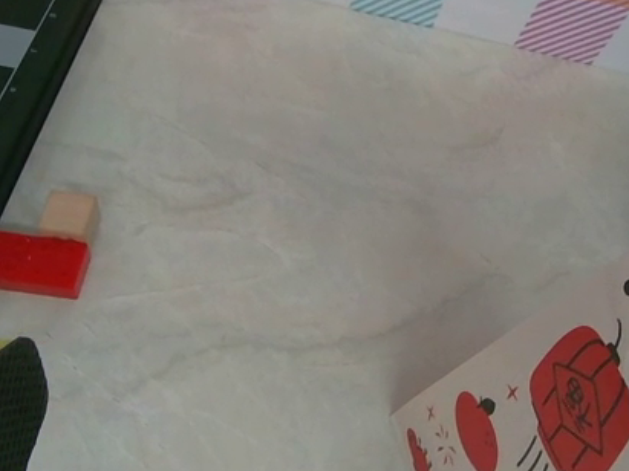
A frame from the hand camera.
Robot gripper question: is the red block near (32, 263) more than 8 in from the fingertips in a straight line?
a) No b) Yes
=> b)
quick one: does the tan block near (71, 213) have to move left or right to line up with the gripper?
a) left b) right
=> b)
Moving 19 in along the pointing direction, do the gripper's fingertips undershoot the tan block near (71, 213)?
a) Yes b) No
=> b)
